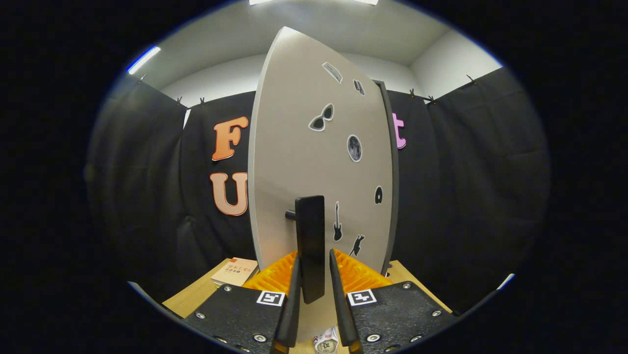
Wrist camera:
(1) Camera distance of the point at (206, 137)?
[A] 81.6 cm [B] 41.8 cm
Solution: [A]
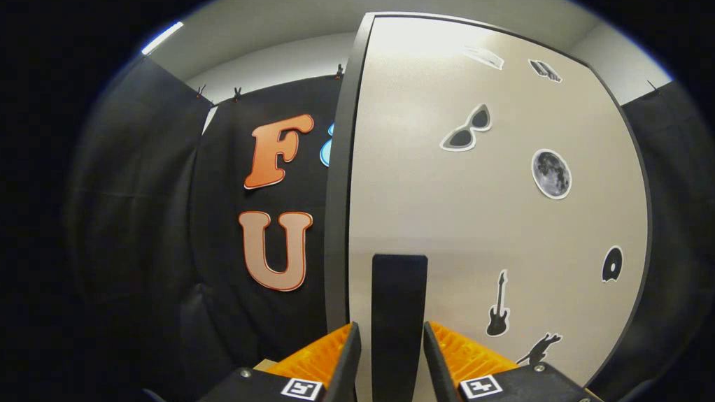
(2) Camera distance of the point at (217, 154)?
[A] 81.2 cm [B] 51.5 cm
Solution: [A]
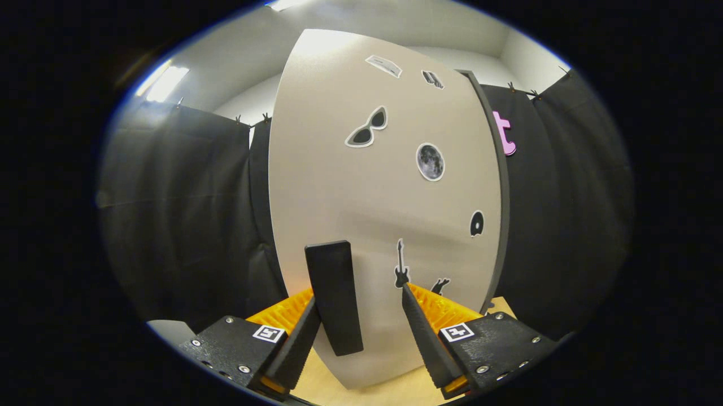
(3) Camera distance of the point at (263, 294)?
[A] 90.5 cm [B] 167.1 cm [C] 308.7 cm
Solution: [A]
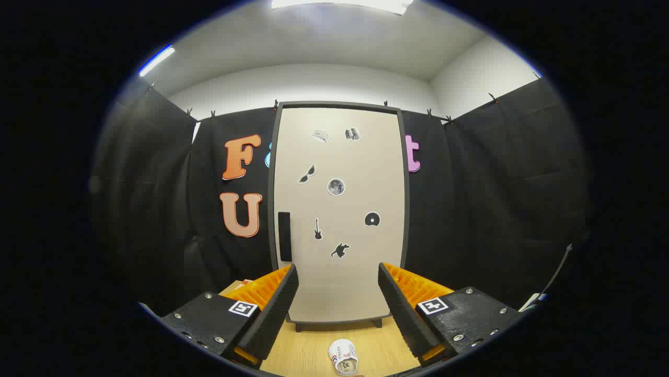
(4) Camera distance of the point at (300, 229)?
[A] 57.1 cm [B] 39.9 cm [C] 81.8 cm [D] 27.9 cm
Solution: [B]
